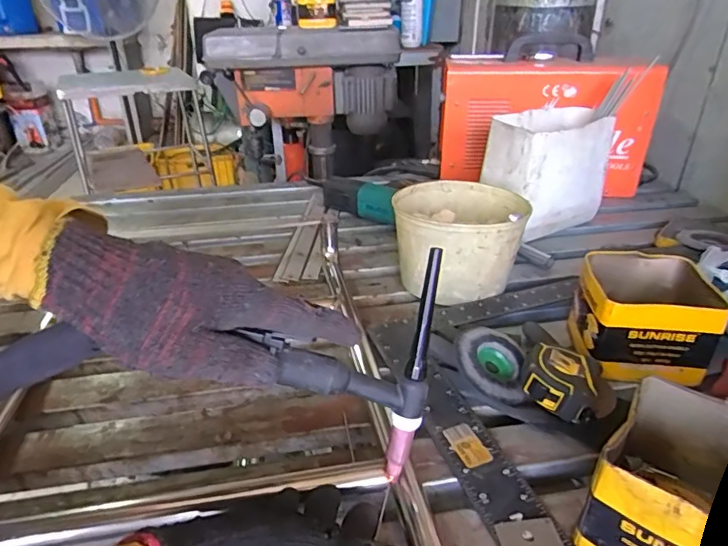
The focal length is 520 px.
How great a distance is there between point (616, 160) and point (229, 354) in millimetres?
923

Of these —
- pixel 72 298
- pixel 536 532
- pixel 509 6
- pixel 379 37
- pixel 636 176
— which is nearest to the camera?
pixel 72 298

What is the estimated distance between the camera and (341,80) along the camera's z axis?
67.99 inches

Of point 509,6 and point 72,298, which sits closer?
point 72,298

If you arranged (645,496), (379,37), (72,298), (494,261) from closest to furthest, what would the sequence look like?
(72,298) → (645,496) → (494,261) → (379,37)

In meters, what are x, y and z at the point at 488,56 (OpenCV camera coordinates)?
(0.243, -0.422, 1.018)

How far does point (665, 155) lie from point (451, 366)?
3.096ft

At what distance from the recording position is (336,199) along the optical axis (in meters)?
0.926

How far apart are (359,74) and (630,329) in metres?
1.424

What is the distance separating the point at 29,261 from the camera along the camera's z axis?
274 mm

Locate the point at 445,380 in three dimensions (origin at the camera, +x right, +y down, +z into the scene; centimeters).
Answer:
(8.2, 10.9, 51.9)

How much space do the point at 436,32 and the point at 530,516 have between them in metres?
2.460

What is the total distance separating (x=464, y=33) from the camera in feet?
7.637

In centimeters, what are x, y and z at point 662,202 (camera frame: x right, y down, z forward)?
(57.3, -13.5, 100.3)

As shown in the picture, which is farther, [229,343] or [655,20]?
[655,20]

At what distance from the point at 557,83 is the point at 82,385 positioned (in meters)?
0.875

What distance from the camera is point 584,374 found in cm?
48.2

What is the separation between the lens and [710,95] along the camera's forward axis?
1.097 metres

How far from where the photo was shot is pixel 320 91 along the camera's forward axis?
171.9 cm

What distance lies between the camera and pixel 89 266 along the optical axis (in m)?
0.282

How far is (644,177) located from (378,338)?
782 millimetres

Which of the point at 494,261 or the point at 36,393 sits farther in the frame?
the point at 494,261

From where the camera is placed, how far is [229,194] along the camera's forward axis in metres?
1.053
